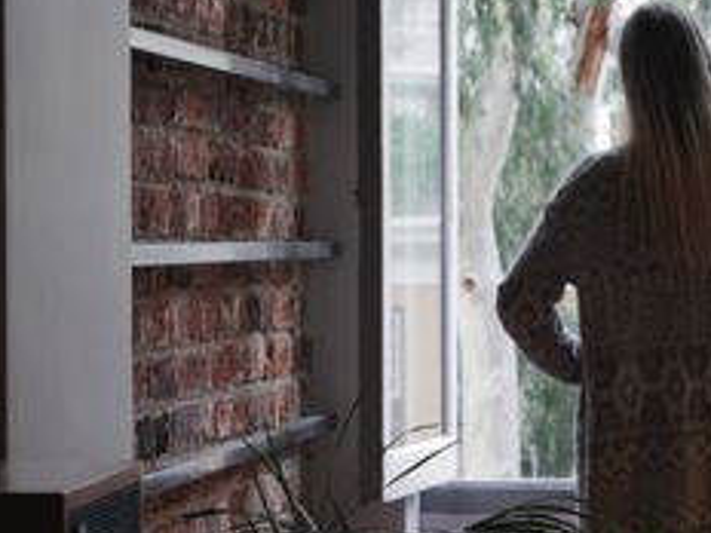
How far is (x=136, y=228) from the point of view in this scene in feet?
14.3

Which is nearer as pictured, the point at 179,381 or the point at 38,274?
the point at 38,274

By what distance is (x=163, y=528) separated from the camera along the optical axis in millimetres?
4461

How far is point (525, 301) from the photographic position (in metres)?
4.73

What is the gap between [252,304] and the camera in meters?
5.22

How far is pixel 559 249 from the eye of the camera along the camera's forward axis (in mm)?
4650

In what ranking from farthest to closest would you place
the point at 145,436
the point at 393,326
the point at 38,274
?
1. the point at 393,326
2. the point at 145,436
3. the point at 38,274

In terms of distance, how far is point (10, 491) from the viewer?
2.66m

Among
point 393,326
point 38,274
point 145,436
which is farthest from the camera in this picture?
point 393,326

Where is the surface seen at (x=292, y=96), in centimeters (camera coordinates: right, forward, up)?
(-14, 561, 37)

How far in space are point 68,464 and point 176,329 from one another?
1.65 meters

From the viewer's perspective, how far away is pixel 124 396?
376 centimetres

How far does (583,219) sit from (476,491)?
1.64 metres

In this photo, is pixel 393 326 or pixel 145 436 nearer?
pixel 145 436

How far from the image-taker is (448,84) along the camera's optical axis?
19.1 ft

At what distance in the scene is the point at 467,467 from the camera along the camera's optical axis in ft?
20.4

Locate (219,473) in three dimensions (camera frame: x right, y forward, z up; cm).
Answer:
(-26, 486, -39)

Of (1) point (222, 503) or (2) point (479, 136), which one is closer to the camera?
(1) point (222, 503)

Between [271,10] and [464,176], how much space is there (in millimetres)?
947

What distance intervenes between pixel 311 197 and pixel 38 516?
320cm

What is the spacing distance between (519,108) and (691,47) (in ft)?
4.98

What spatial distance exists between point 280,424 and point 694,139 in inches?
49.4

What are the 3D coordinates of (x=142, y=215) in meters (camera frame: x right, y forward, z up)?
(-0.36, 4.39, 0.09)
